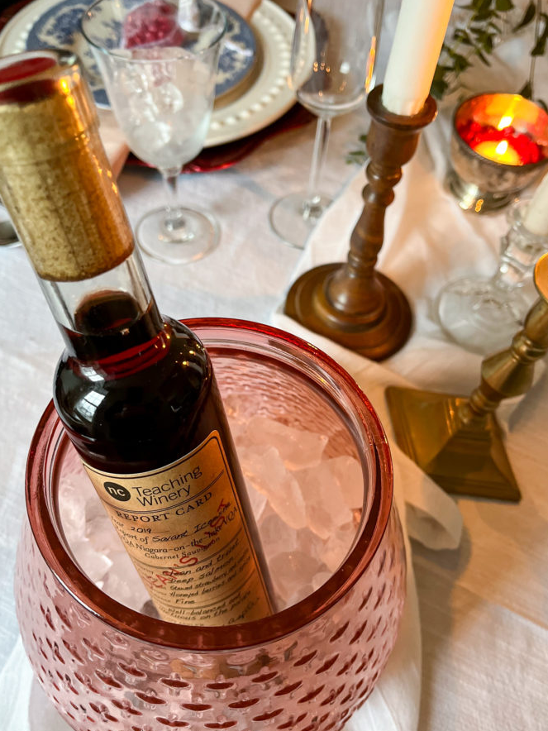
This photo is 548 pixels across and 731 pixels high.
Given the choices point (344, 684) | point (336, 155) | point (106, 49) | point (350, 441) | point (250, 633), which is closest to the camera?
point (250, 633)

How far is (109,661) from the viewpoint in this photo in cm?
24

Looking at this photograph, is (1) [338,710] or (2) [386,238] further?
(2) [386,238]

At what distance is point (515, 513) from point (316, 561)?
16 cm

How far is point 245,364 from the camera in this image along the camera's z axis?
33 centimetres

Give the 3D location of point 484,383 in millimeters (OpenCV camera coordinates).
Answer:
(139, 12, 399)

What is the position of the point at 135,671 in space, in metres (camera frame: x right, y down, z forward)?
(-0.05, 0.12, 0.24)

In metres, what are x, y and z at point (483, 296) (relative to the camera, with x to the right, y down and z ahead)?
(0.18, -0.06, 0.53)

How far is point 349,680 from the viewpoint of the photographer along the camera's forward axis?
26 centimetres

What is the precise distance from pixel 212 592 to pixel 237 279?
0.33 meters

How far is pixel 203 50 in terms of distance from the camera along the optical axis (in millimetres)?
480

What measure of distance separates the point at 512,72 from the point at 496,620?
1.85 ft

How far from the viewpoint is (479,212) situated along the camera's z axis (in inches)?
22.8

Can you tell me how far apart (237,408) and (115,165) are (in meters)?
0.31

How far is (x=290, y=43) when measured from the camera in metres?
0.69

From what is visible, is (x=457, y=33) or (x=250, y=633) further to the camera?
(x=457, y=33)

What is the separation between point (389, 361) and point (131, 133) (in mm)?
292

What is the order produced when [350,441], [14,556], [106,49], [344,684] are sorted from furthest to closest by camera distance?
[106,49] > [14,556] > [350,441] > [344,684]

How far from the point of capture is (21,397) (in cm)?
48

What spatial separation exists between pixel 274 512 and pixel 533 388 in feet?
0.80

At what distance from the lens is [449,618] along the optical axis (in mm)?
380

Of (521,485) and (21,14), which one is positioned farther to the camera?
(21,14)

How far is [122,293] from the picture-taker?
0.67 ft
